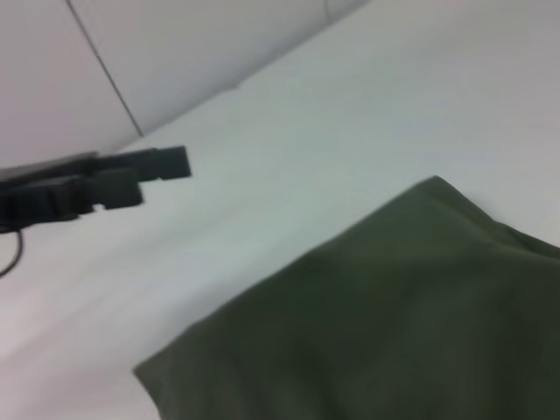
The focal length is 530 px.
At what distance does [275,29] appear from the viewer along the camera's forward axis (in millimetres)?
878

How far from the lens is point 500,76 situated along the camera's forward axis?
21.22 inches

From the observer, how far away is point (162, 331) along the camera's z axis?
392 millimetres

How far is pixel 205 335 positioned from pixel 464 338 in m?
0.170

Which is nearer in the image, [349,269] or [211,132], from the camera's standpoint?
[349,269]

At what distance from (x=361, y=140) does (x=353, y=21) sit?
0.434 meters

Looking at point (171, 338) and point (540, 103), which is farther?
point (540, 103)

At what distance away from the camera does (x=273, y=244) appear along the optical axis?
434 mm

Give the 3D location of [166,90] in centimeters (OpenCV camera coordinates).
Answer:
(-18.0, -18.5, 81.1)

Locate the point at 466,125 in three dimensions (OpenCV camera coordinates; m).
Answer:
(0.164, -0.078, 0.482)

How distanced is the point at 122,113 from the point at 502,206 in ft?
1.922

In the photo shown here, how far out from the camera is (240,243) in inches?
17.88

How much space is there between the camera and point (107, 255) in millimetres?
532

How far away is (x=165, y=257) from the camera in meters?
0.480

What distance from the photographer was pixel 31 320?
47.6cm

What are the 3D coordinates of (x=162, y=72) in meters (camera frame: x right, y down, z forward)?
(-0.184, -0.209, 0.799)

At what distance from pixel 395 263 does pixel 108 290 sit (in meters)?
0.258

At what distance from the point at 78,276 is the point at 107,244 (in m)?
0.051

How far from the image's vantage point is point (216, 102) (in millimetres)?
802

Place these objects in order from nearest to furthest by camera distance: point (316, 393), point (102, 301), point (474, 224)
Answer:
point (316, 393), point (474, 224), point (102, 301)

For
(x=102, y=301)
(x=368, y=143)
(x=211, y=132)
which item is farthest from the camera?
(x=211, y=132)

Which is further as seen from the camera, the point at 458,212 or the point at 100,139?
the point at 100,139

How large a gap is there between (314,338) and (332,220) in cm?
12.6
